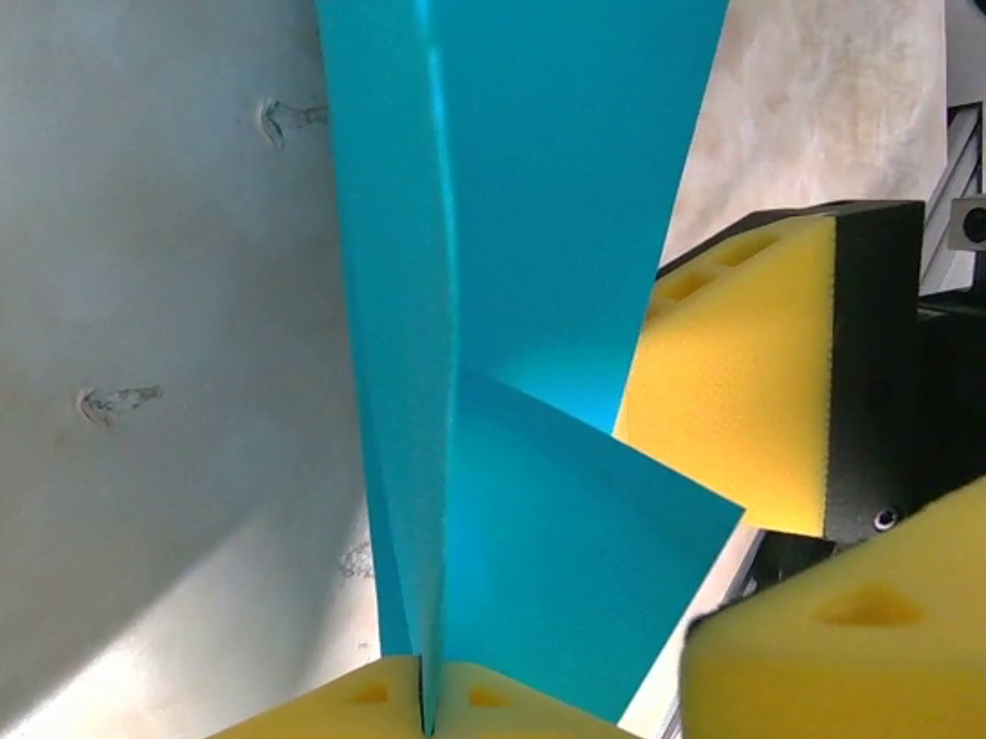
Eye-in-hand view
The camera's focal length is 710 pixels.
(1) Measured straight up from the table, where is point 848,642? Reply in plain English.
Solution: Point 848,642 is 3.5 inches above the table.
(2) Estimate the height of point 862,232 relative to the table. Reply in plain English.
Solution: Relative to the table, the height of point 862,232 is 2.6 inches.
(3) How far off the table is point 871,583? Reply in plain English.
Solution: Measured up from the table, point 871,583 is at 3.5 inches.
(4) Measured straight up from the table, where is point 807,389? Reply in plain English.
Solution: Point 807,389 is 2.4 inches above the table.
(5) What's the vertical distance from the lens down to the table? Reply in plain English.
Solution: The camera is 4.0 inches above the table.
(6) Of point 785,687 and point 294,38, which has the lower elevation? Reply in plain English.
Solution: Of point 785,687 and point 294,38, point 294,38 is lower.
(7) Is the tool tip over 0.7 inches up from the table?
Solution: yes
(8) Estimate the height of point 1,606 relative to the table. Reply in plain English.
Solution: Relative to the table, the height of point 1,606 is 0.0 inches.
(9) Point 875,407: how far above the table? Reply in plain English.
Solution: Point 875,407 is 2.7 inches above the table.
